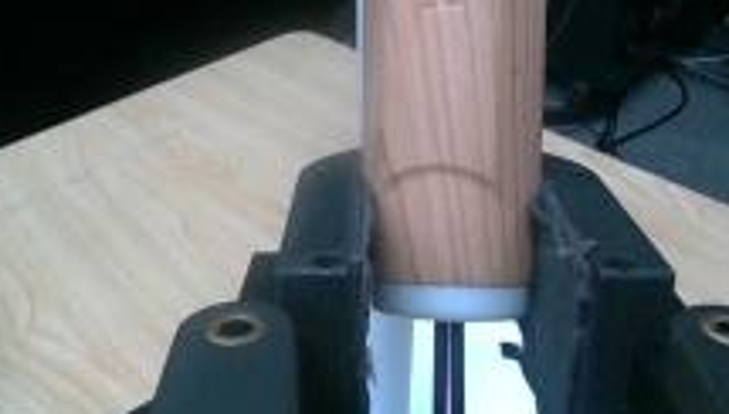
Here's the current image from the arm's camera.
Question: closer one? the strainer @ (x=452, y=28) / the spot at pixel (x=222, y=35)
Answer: strainer @ (x=452, y=28)

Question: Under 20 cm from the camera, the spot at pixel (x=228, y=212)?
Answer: no

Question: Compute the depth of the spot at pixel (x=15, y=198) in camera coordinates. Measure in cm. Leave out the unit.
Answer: 49

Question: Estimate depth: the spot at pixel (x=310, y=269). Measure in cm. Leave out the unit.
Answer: 8

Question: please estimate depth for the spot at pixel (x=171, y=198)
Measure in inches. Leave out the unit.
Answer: 19

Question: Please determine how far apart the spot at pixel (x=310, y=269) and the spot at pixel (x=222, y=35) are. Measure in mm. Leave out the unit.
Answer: 1483

